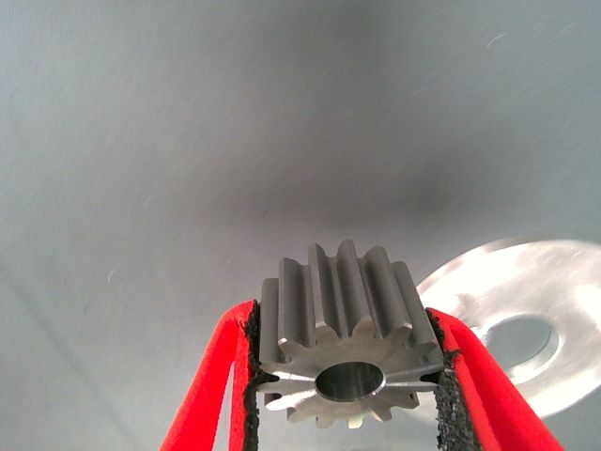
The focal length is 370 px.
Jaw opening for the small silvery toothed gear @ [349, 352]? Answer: 36 mm
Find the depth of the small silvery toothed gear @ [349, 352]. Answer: 74 mm
